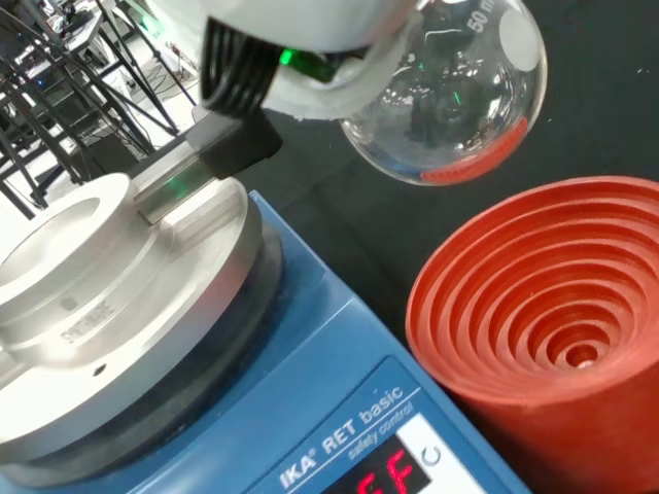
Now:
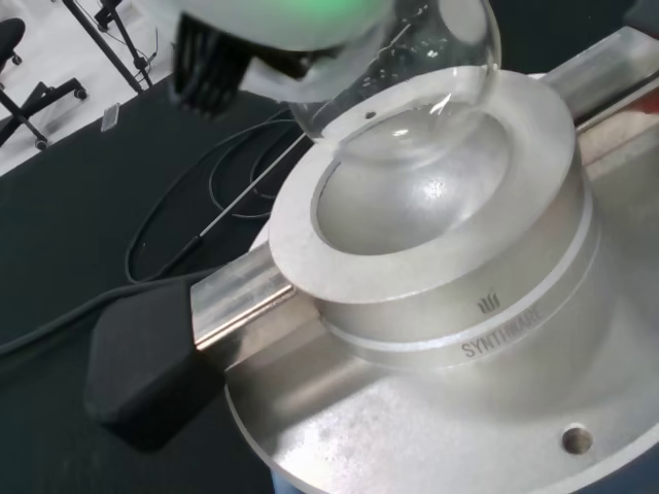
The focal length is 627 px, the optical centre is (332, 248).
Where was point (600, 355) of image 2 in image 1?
[135, 324]
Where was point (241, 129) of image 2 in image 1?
hidden
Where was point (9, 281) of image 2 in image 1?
out of view
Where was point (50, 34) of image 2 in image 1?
out of view
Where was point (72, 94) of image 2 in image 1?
hidden
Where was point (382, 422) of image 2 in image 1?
[15, 395]
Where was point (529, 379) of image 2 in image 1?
[97, 347]
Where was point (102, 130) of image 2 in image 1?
out of view
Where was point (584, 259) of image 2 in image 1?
[144, 274]
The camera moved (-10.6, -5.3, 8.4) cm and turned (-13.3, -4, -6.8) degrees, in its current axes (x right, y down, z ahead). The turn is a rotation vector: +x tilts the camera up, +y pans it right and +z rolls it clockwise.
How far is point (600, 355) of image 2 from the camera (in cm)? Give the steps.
Same point in image 1: (135, 324)
Lens distortion: small
With the camera's turn undone = (135, 324) rotated by (13.3, 4, 6.8) degrees = (183, 157)
Shift in x = 183 - 600 = -417 px
Pixels from centre = 183 - 332 = -149 px
Depth = (focal length × move right - pixels from centre × move ahead) / shift = (627 × (-10.6) - (-149) × 8.4) / (-417) = (-6646.2 - (-1251.6)) / (-417) = -5394.6 / (-417) = 12.9 cm
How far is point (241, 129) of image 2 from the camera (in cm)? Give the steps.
Same point in image 1: hidden, so can't triangulate
Estimated depth ≈ 50.7 cm
